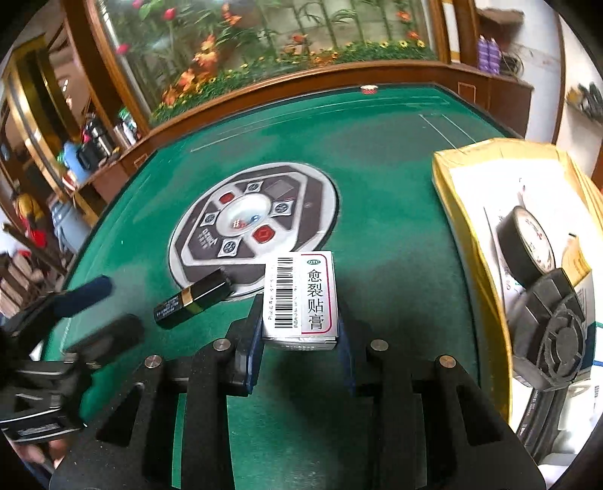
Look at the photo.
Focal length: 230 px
Is it the medicine box at 300,296 or the surface at 169,107 that's closer to the camera? Answer in a sentence.
Of the two, the medicine box at 300,296 and the surface at 169,107, the one nearest the camera is the medicine box at 300,296.

How far is the surface at 169,107 away from the medicine box at 300,296? Answer in a sentence.
The actual distance between the surface at 169,107 and the medicine box at 300,296 is close to 147.2 centimeters.

I need to know if the surface at 318,173 is closer than 20 centimeters to the camera. Yes or no?
No

